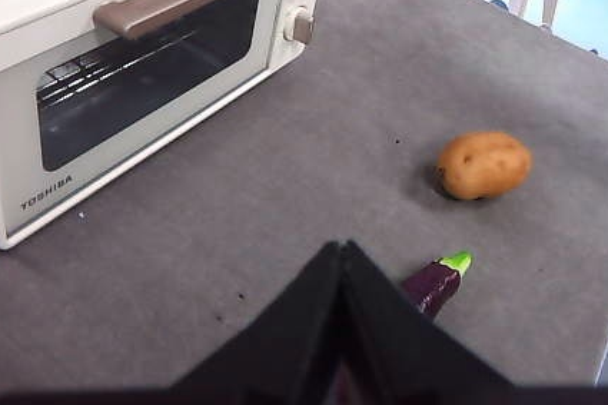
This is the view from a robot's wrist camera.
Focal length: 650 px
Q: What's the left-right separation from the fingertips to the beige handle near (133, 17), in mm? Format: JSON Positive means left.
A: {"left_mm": 126}
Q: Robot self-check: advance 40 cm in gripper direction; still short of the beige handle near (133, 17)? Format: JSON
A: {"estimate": false}
